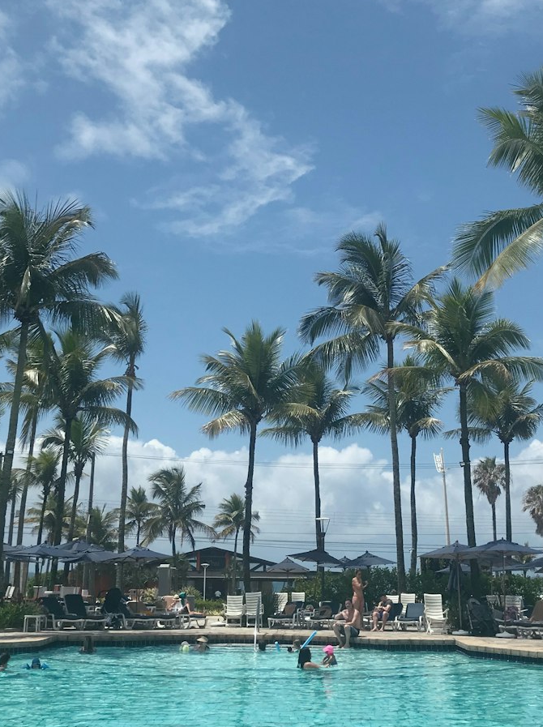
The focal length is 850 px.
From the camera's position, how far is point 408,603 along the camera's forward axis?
23.9m

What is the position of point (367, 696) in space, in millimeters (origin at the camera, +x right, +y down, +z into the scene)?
(1536, 5335, 13594)

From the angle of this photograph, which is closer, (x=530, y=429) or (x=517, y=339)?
(x=517, y=339)

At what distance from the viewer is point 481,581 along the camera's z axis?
2534cm

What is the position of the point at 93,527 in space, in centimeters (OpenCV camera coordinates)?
(-1187, 1092, 5637)

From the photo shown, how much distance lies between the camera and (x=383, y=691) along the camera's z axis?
14.1m

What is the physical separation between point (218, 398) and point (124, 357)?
6.17 meters

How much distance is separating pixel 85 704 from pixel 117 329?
1272 cm

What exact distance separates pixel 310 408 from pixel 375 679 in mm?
16039

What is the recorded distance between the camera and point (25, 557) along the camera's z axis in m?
23.6

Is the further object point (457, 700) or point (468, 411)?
point (468, 411)

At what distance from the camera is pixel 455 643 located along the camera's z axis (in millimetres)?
19323

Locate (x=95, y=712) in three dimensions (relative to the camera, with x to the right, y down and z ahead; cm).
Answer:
(-250, 495, 1199)

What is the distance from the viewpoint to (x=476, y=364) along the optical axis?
2553 cm

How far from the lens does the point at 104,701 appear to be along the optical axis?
42.2ft

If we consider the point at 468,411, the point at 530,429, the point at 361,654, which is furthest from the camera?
the point at 530,429

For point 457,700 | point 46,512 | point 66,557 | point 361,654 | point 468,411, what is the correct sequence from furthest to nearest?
point 46,512
point 468,411
point 66,557
point 361,654
point 457,700

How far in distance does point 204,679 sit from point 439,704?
446cm

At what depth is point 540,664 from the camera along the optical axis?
1650cm

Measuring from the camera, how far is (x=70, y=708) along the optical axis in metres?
12.2

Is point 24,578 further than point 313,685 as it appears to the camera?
Yes

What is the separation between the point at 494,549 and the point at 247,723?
13.4 meters

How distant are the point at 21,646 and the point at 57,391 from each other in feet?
42.9
